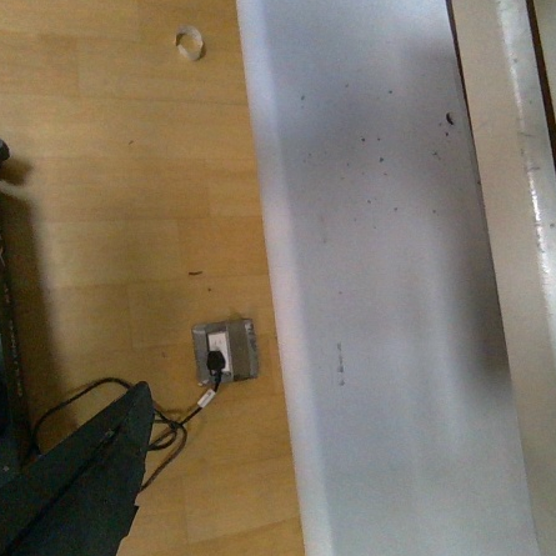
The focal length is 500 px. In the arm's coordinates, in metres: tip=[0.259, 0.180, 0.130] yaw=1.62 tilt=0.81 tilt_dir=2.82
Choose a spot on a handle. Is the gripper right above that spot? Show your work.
Handle: pixel (526, 292)
Where the gripper would land: (213, 392)
Offset right in the picture ≈ 0.024 m
Offset up in the picture ≈ 0.019 m
Picture right, in the arm's axes = (cos(yaw), sin(yaw)) = (cos(1.62), sin(1.62)) = (-0.049, 0.999)
Picture up, in the arm's axes = (-sin(yaw), cos(yaw)) = (-0.999, -0.049)
Move = offset right × picture right + offset up × picture up = 0.024 × (-0.049, 0.999) + 0.019 × (-0.999, -0.049) = (-0.020, 0.023) m
Target = tip + move = (0.259, 0.180) + (-0.020, 0.023) = (0.239, 0.203) m
Length of the move = √((-0.020)² + 0.023²) = 0.030 m
Lined up (within 0.02 m)? 0.030 ≥ 0.02, so no
